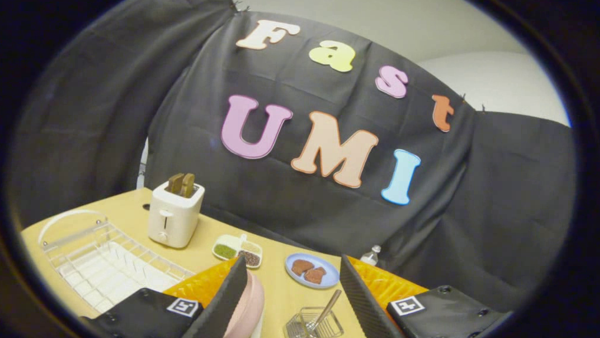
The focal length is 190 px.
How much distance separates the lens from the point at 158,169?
0.826 meters

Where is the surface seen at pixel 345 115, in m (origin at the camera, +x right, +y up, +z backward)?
(0.222, 0.300, -0.897)

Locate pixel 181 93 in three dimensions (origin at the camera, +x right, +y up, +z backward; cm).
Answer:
(-61.2, 47.0, -80.3)

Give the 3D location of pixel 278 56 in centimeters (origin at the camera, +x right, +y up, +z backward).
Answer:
(-11.0, 68.6, -85.8)

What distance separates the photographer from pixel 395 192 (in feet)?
2.922

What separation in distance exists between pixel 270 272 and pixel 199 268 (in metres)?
0.222

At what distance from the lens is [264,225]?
2.836 feet

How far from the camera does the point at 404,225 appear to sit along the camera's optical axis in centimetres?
86.5

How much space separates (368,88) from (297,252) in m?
0.967

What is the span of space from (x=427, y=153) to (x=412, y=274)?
81.5 centimetres

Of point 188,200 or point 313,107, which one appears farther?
point 313,107

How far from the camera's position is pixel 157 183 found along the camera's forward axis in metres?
0.829

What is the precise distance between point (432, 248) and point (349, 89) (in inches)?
43.32

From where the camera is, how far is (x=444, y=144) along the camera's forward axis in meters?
0.939

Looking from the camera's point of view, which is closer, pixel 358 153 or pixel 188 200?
pixel 188 200

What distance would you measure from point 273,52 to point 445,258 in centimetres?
157.4

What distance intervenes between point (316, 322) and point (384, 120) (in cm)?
100.2

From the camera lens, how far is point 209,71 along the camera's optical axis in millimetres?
826

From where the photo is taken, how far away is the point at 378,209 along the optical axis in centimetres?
88.0

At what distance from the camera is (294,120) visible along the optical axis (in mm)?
868

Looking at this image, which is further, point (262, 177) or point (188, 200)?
point (262, 177)
